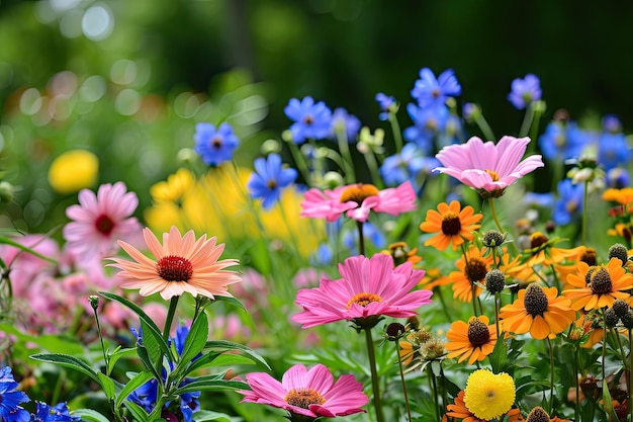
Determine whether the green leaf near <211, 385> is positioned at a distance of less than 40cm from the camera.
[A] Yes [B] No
[B]
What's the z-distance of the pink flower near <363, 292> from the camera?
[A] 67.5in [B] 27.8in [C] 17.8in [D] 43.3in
[B]
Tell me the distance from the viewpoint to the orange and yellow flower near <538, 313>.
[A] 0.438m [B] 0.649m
[B]
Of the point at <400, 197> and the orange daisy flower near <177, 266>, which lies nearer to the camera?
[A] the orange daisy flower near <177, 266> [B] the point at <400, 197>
[A]
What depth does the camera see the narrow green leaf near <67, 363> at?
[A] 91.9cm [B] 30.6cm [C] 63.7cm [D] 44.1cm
[C]
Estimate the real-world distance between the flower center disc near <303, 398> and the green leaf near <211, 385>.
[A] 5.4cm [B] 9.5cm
[A]
